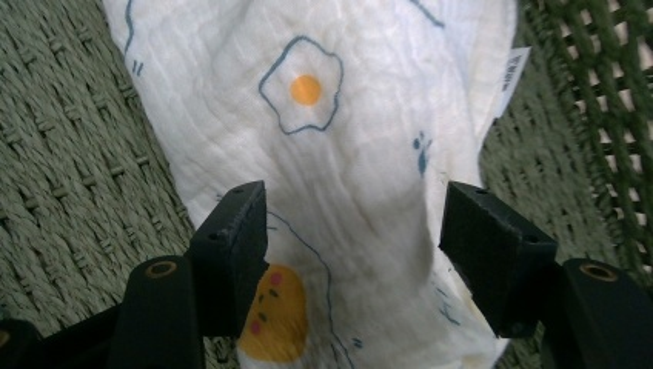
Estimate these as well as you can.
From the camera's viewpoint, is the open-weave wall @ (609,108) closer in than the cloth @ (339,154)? No
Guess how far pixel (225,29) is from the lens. ~10.5 centimeters
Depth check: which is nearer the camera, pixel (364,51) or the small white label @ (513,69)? Pixel (364,51)
